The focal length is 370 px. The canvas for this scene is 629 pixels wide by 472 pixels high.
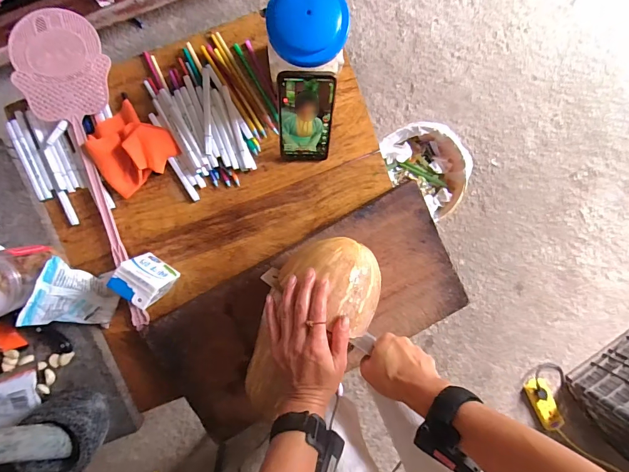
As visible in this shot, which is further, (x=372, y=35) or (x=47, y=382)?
(x=372, y=35)

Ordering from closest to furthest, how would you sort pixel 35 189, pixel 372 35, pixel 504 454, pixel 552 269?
1. pixel 504 454
2. pixel 35 189
3. pixel 372 35
4. pixel 552 269

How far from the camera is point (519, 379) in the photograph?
1319mm

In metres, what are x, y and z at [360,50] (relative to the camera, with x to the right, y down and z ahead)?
(0.142, -0.582, 1.172)

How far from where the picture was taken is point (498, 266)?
1.264m

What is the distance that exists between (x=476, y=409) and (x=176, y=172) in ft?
1.734

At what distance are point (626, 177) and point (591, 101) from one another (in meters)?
0.298

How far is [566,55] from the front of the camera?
3.961 feet

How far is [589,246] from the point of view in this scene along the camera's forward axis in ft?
4.339

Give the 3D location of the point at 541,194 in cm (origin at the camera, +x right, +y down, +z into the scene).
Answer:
(76.3, -14.0, 127.0)

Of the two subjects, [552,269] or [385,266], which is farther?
[552,269]

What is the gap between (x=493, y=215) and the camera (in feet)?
4.060

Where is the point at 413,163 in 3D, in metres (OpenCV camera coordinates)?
(0.257, -0.189, 0.978)

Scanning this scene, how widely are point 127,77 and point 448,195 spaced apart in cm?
75.6

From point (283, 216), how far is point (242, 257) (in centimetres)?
10.1

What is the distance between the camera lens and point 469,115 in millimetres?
1212

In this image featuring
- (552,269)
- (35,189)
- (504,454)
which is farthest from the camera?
(552,269)

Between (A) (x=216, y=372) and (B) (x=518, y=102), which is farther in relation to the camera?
(B) (x=518, y=102)

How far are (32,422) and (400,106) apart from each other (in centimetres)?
116.0

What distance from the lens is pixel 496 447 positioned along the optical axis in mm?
332

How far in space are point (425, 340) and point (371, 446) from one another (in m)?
0.399

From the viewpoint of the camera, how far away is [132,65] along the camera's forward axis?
60.8cm

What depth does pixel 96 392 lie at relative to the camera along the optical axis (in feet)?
2.021
